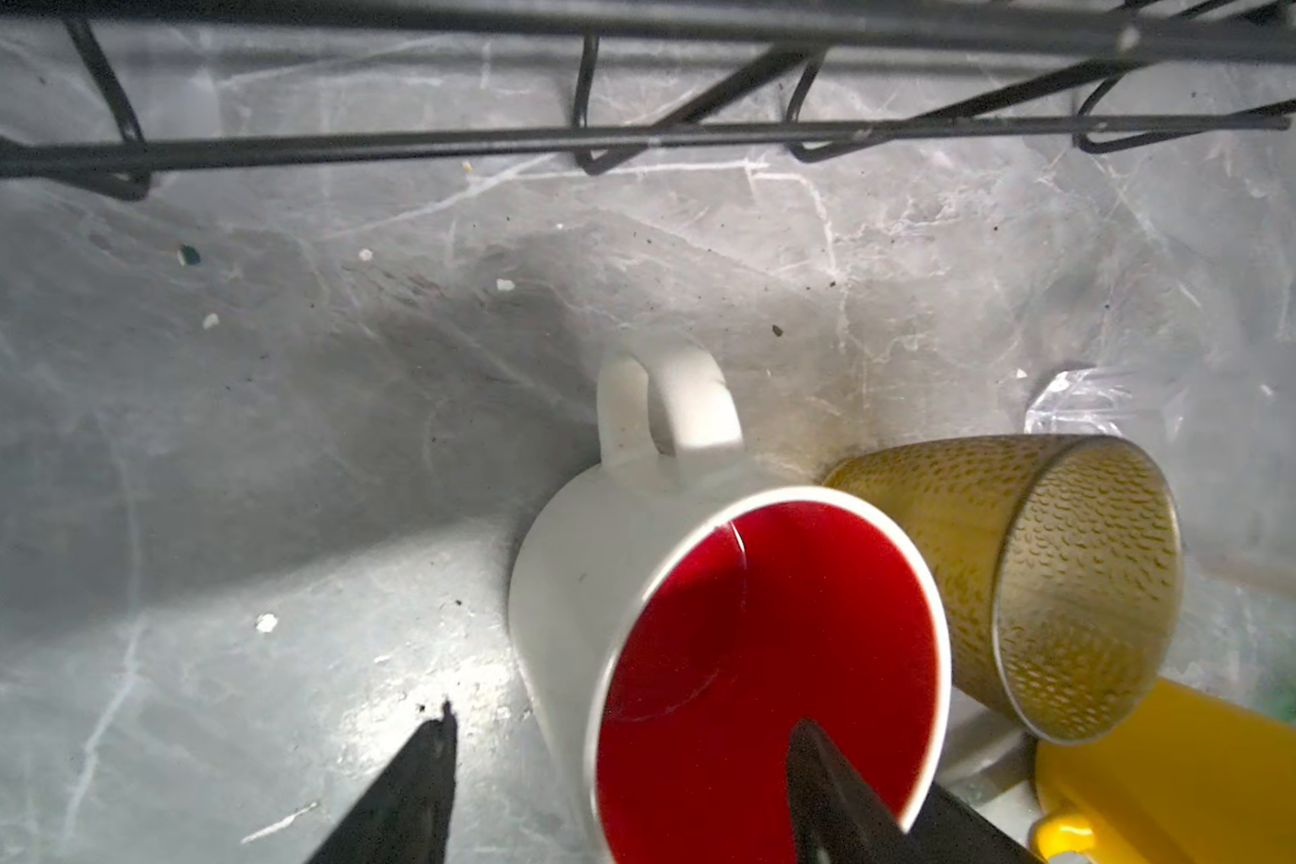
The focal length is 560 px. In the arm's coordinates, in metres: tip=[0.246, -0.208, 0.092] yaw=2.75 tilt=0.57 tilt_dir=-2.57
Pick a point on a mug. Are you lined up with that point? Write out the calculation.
Mug: pixel (731, 626)
Going straight down, the gripper lands at: (614, 751)
Gap right in the image: about 0.066 m
Gap up in the image: about -0.010 m, after correcting for the viewing angle (in raw pixels, the point is above the landing spot)
Image right, in the arm's axes = (cos(yaw), sin(yaw)) = (cos(2.75), sin(2.75)) = (-0.924, 0.382)
Image up, in the arm's axes = (-sin(yaw), cos(yaw)) = (-0.382, -0.924)
Move = gap right * image right + gap up * image up = 0.066 * (-0.924, 0.382) + (-0.010) * (-0.382, -0.924) = (-0.057, 0.034) m
Goal = tip + move = (0.246, -0.208) + (-0.057, 0.034) = (0.189, -0.174) m
Length of the move = sqrt((-0.057)^2 + 0.034^2) = 0.066 m
Lined up (within 0.02 m)? 0.066 >= 0.02, so no
